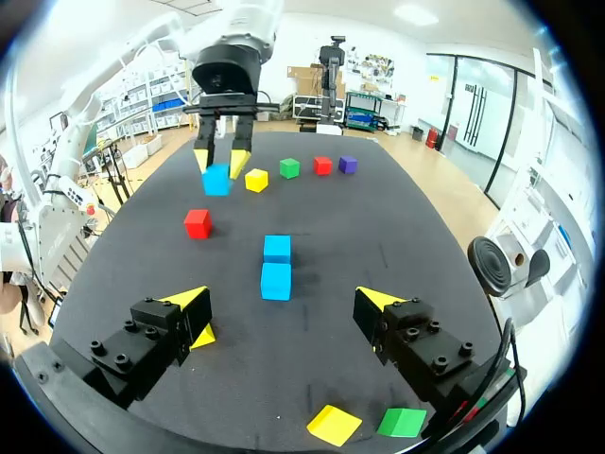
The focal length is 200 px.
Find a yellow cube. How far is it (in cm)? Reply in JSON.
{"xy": [257, 179], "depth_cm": 34.8}
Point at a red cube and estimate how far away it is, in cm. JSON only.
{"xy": [198, 221], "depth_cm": 25.4}
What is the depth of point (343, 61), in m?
1.847
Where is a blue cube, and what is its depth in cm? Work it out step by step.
Position in the image: (276, 276)
Opposite edges: (261, 281), (291, 283)
Apparent span = √((291 − 261)² + (283 − 281)²) = 30 px
Actual span ≈ 3.0 cm
Depth = focal length × actual span / apparent span = 200 × 3.0 / 30 = 20.0 cm
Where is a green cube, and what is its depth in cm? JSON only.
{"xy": [288, 165], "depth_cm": 38.9}
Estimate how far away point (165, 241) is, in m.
0.261
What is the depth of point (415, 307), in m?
0.063
